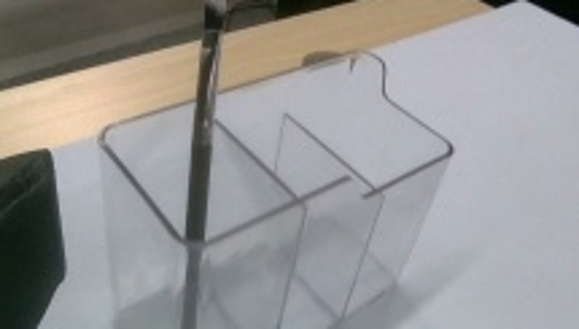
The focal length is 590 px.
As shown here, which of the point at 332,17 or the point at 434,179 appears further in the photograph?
the point at 332,17

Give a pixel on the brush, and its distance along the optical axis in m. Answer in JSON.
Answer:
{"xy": [195, 203], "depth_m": 0.207}

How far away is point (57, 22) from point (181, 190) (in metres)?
1.58

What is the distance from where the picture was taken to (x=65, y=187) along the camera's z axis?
0.999 ft

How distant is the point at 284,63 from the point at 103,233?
9.40 inches

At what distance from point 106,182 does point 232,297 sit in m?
0.06

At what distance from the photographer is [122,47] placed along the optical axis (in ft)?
5.44

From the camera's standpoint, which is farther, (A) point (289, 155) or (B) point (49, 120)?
(B) point (49, 120)

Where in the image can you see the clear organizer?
[329, 217]

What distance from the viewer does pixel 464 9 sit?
61.2 cm

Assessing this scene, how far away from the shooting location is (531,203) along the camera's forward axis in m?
0.35

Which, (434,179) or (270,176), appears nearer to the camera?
(270,176)

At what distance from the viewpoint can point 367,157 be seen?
268mm

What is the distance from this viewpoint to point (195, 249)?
0.16m

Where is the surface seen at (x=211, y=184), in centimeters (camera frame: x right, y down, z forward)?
(-2.9, 0.7, 21.7)

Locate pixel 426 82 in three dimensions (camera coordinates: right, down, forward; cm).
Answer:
(10.3, -6.3, 44.4)

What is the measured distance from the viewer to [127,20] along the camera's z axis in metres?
1.73

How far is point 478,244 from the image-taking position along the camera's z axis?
12.60 inches

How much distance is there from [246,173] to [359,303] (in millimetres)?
99
